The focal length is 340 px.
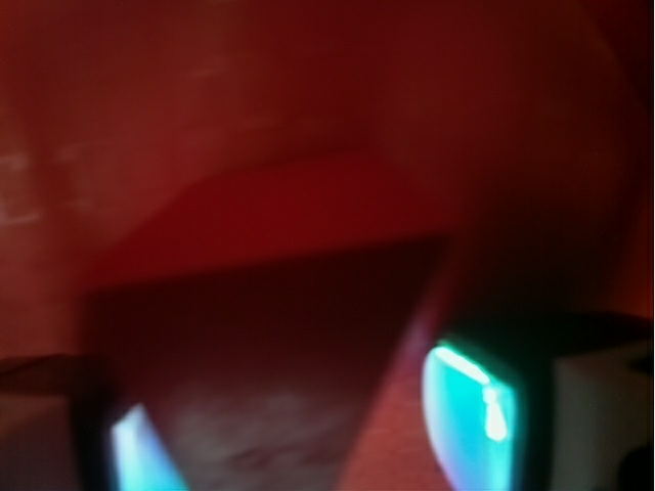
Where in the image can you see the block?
[266, 215]

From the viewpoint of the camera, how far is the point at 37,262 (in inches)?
2.20
